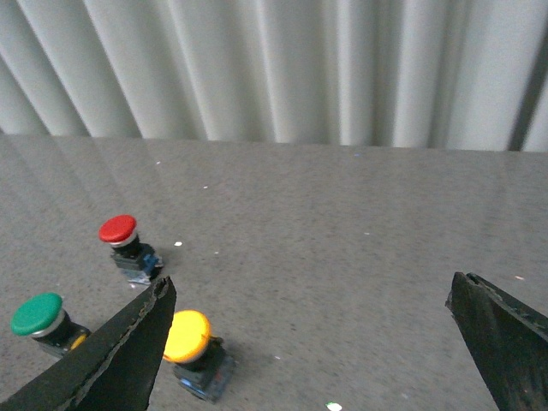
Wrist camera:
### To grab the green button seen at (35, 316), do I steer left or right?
Left.

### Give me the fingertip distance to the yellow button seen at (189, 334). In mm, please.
167 millimetres.

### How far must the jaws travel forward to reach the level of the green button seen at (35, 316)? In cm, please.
11.7 centimetres.

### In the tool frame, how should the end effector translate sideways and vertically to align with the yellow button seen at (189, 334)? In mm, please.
Left by 68 millimetres, down by 126 millimetres.

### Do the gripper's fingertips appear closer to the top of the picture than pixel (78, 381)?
Yes.

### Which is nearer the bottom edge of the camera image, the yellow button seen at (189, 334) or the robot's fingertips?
The yellow button seen at (189, 334).

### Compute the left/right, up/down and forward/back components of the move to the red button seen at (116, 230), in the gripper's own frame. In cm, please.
Left by 16.9 centimetres, down by 12.2 centimetres, forward by 21.1 centimetres.

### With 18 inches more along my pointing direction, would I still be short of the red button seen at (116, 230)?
No.

